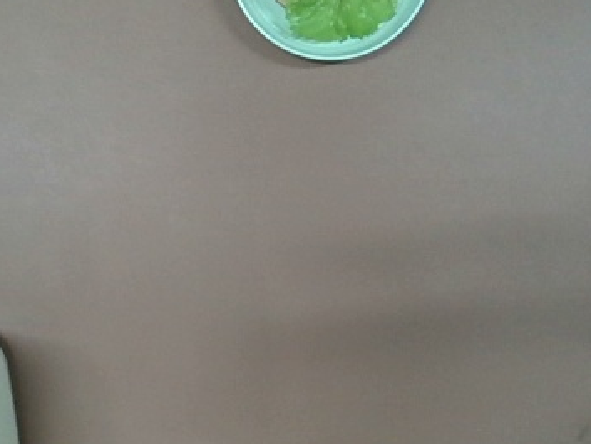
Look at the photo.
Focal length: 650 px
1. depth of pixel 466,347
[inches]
The depth is 27.5 in.
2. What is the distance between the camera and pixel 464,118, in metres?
Roughly 0.683 m.
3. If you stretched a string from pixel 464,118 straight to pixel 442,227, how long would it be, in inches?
Somewhere around 4.4 in.
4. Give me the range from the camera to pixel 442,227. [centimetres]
68.7 cm from the camera.
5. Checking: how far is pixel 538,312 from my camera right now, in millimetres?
Its depth is about 706 mm.
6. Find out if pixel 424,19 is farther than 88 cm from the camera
no
